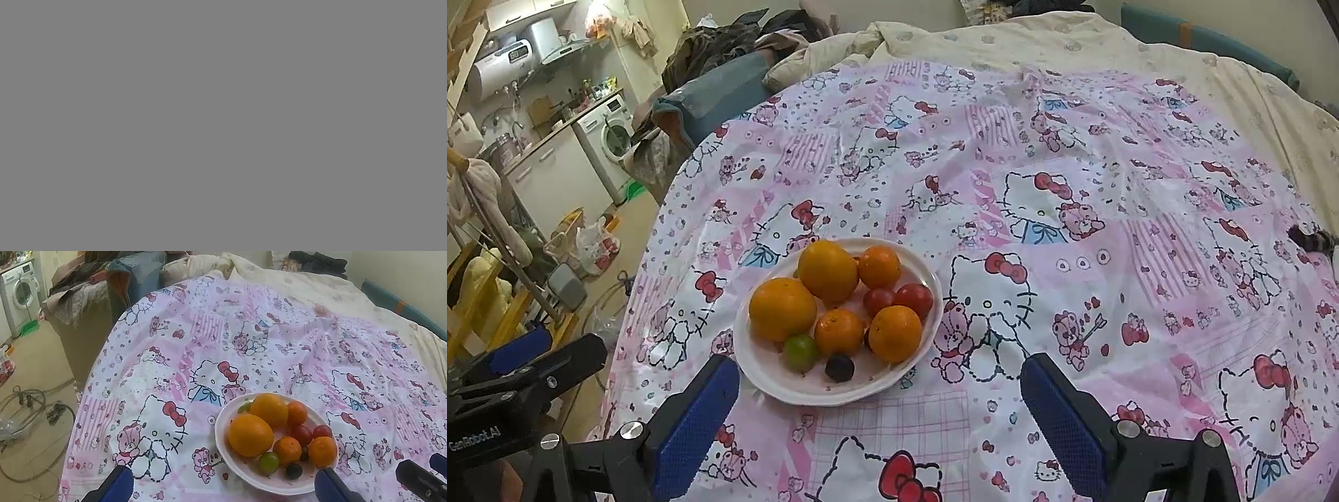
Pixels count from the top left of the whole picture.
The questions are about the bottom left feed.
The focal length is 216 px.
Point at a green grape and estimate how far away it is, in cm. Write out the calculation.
Position in the image: (268, 463)
Edge pixels: (258, 469), (278, 458)
Apparent span = √((278 − 258)² + (469 − 458)²) = 23 px
True span ≈ 3.0 cm
Depth = focal length × true span / apparent span = 216 × 3.0 / 23 = 28.2 cm
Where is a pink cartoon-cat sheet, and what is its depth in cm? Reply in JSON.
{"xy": [208, 365], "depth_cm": 43.4}
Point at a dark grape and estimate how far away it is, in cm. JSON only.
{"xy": [294, 471], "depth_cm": 27.9}
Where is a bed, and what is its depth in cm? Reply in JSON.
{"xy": [344, 298], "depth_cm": 99.4}
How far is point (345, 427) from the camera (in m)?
0.345
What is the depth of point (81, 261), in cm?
62.9
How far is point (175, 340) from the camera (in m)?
0.462
